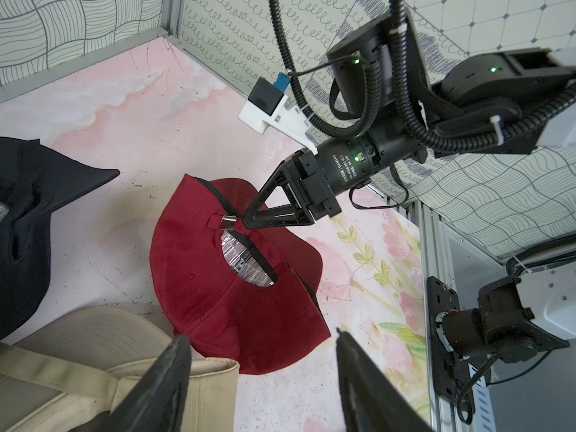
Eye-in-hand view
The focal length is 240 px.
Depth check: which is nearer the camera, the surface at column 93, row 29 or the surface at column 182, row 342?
surface at column 182, row 342
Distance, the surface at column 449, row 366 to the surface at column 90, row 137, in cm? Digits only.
64
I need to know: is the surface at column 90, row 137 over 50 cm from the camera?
No.
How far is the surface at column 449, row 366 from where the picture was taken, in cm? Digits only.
43
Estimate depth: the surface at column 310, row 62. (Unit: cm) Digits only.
52
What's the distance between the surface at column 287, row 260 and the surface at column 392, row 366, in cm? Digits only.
23
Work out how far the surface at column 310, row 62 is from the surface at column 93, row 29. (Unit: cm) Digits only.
41
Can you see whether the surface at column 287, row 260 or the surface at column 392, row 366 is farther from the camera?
surface at column 392, row 366
